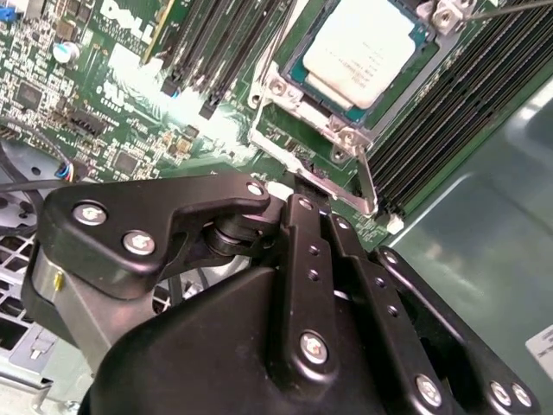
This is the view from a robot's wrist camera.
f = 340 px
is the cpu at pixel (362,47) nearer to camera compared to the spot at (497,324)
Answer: no
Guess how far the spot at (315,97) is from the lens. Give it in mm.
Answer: 177 mm, roughly.
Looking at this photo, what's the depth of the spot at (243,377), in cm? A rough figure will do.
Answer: 6 cm.
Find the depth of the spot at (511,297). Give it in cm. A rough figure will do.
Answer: Somewhere near 14 cm.
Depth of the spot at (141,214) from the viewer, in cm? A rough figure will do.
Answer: The depth is 8 cm.
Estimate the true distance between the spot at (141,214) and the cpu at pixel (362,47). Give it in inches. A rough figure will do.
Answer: 5 in
